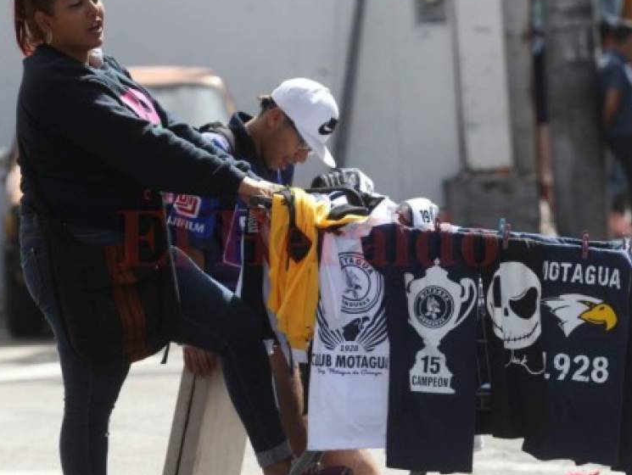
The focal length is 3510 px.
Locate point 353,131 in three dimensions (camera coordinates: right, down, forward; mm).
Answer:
(299, -852, 28094)

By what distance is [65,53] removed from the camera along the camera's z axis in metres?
9.59

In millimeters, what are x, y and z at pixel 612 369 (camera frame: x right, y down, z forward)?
(784, 348, 9268)

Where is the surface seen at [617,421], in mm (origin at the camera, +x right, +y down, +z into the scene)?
(794, 487, 9261)

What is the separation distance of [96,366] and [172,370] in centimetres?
919

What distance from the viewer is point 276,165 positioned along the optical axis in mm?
10703

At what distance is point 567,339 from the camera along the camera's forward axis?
9323 mm

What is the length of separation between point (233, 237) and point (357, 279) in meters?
1.40

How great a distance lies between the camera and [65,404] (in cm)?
998

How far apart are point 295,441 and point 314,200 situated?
1.39 m

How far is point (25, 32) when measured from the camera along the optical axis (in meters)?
9.84

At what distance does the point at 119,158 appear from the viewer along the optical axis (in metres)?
9.33

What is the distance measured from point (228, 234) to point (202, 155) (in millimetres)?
1569

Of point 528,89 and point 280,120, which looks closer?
point 280,120

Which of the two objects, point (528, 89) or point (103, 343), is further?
point (528, 89)

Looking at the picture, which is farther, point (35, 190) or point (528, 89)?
point (528, 89)

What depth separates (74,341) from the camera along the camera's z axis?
9592 mm

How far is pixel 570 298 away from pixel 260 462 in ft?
4.00

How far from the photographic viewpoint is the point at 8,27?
27.5 metres

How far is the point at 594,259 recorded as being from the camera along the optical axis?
9.30m

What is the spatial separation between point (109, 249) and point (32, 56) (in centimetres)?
57
